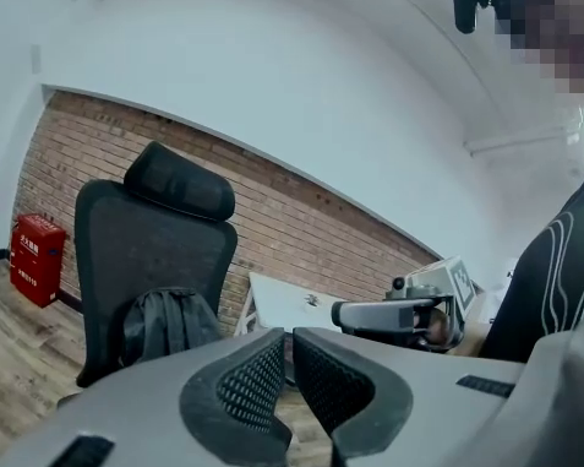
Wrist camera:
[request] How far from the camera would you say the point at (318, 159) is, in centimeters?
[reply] 107.5 cm, roughly.
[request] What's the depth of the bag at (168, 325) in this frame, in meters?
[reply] About 0.334 m.
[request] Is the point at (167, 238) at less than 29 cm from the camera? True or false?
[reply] false
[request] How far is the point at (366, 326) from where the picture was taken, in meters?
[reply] It's roughly 0.158 m from the lens.
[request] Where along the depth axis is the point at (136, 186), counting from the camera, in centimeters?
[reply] 36.7 cm or so.
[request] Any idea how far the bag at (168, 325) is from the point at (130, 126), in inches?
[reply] approx 48.4 in
